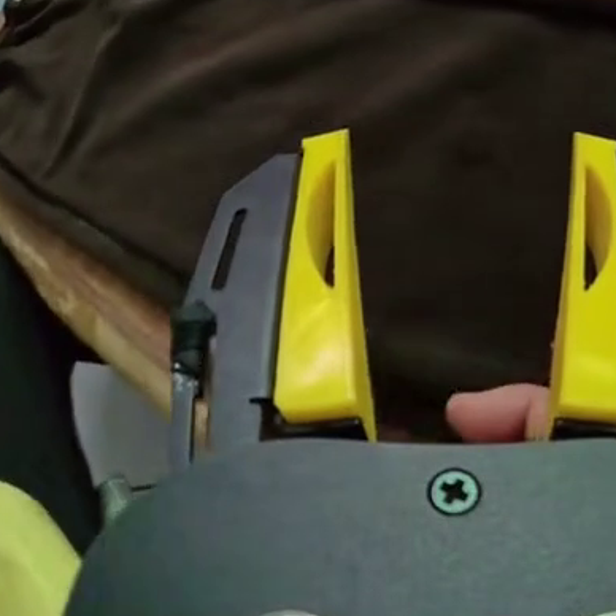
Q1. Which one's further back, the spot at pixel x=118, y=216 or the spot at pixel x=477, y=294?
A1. the spot at pixel x=118, y=216

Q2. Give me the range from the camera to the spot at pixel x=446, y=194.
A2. around 215 mm

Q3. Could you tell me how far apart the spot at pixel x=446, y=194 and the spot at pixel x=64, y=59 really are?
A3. around 498 mm

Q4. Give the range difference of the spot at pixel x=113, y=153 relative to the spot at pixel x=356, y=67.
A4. around 124 mm

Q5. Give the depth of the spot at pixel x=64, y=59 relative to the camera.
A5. around 458 mm

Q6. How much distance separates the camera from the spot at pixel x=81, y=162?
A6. around 398 mm

